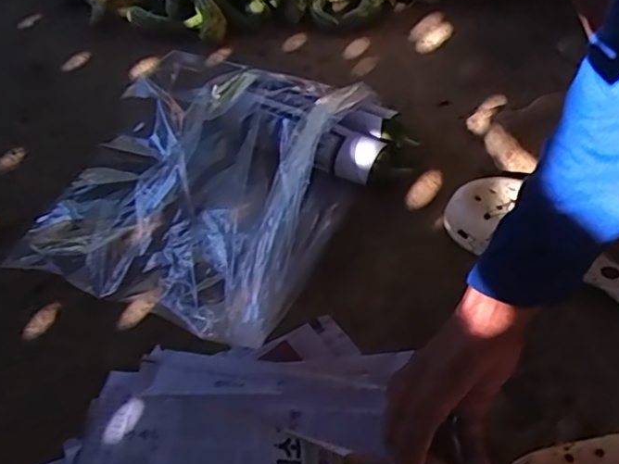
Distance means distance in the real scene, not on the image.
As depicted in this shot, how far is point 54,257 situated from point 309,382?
11.67 inches

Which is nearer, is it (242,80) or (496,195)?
(496,195)

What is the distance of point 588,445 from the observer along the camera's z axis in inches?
16.84

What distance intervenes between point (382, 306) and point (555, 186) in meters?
0.25

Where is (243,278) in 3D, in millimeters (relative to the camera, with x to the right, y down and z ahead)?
(-60, 42, 520)

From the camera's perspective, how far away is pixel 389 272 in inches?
22.68

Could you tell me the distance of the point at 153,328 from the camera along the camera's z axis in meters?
0.55

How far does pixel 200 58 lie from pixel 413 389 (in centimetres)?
57.6

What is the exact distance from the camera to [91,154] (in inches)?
27.36

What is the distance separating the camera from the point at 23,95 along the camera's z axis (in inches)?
30.25

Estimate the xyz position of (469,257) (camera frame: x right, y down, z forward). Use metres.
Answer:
(0.164, 0.026, 0.574)

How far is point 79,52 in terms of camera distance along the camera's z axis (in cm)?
82.3

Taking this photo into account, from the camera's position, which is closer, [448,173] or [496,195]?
[496,195]

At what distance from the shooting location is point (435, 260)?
0.58m

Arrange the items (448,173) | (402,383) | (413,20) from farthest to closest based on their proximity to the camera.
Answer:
(413,20) → (448,173) → (402,383)

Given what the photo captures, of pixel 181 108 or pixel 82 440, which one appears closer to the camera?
pixel 82 440

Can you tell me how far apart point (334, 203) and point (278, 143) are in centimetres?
9.9

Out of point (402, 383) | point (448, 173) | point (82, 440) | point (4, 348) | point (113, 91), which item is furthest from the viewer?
point (113, 91)

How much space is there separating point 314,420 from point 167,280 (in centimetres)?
20.6

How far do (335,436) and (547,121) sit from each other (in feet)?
1.44

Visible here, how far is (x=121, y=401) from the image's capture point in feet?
1.64

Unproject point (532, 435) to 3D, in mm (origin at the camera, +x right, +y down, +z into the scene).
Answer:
(190, 174, 472)

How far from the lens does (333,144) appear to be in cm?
62.8
